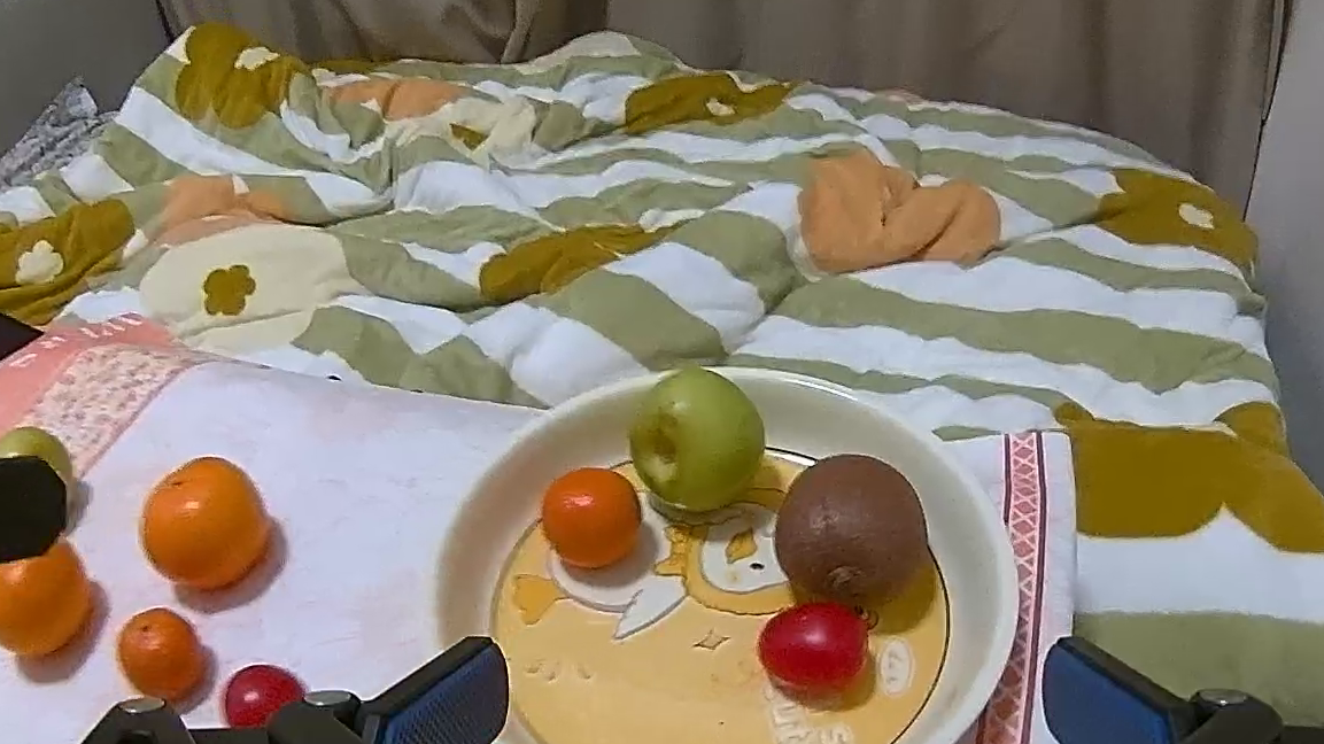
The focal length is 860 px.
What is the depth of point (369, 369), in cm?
70.1
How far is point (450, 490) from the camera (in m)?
0.349
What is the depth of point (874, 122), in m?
1.101
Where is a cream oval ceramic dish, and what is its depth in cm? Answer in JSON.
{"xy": [644, 719], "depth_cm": 26.7}
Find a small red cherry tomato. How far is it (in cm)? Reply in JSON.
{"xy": [811, 646], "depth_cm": 26.3}
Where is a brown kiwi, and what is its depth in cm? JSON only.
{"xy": [849, 521], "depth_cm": 28.2}
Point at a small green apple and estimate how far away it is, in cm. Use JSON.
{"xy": [696, 434], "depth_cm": 30.6}
